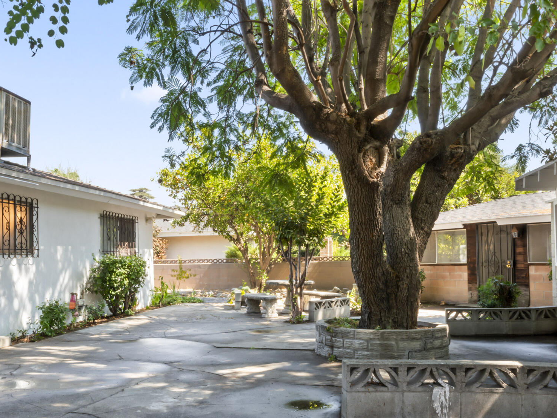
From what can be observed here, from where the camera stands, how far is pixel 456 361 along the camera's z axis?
18.2ft

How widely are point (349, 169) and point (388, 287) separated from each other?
1663 mm

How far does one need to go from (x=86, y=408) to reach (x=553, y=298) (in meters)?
10.7

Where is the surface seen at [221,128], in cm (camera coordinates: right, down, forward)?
(-85, -117, 881)

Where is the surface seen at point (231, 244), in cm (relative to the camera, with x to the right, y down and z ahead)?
(-236, 176, 2983)

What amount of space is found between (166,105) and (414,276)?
3986 millimetres

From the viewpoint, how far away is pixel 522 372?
5.55 m

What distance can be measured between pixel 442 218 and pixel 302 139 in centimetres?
1115

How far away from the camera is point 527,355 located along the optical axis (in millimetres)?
9337

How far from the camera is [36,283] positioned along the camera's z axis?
10961mm

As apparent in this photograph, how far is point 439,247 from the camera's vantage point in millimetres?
22311

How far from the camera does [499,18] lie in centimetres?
707

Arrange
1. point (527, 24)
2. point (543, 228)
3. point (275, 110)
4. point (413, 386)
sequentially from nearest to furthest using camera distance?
1. point (527, 24)
2. point (413, 386)
3. point (275, 110)
4. point (543, 228)

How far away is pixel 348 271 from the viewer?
24.6 metres

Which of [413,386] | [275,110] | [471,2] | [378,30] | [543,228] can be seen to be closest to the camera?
[413,386]

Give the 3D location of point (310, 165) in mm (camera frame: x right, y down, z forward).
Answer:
(758, -1067, 15114)

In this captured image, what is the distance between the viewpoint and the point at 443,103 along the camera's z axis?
10.8m

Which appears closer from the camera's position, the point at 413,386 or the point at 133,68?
the point at 413,386

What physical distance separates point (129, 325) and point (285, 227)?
12.9ft

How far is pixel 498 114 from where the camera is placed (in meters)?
7.31

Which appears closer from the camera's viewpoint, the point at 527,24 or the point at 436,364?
the point at 527,24

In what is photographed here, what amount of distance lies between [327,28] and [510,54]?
2.20 metres
